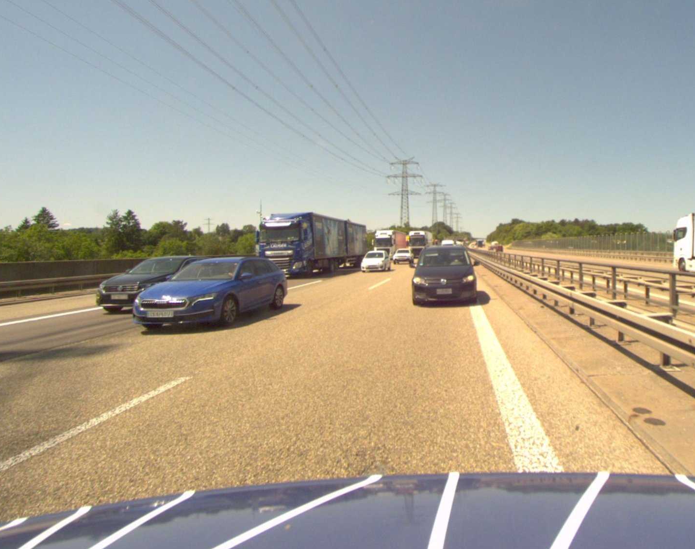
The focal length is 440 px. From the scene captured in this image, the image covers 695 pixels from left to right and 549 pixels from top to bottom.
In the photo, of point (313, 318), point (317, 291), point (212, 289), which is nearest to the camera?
point (212, 289)

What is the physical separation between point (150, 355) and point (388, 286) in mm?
12428

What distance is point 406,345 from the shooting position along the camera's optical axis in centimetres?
770

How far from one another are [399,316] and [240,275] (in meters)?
3.84

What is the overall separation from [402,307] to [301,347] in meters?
4.89

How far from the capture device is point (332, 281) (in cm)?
2452

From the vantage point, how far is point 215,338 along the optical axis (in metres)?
9.79

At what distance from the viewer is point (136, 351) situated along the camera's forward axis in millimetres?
8986

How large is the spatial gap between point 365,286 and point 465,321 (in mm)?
10644

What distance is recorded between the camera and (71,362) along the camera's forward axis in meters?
8.58

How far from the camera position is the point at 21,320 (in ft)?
48.9

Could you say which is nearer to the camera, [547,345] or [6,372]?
[547,345]

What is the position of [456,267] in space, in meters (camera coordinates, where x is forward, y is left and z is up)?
(12.10, -3.13, 0.18)

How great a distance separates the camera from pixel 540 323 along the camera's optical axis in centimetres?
829

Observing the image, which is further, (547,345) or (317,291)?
(317,291)

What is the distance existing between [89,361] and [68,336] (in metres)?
3.26

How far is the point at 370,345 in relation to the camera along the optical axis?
794 cm

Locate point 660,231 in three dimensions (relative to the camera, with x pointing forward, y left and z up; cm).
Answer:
(4362, -3578, 482)

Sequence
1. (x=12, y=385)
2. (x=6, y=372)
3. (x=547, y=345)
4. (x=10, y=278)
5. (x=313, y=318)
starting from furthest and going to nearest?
(x=10, y=278) → (x=313, y=318) → (x=6, y=372) → (x=12, y=385) → (x=547, y=345)

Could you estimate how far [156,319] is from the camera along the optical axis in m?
9.64

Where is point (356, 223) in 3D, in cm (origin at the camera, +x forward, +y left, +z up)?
(3889, -114, 443)

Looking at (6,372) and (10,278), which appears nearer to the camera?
(6,372)

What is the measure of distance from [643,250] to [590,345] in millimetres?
53491
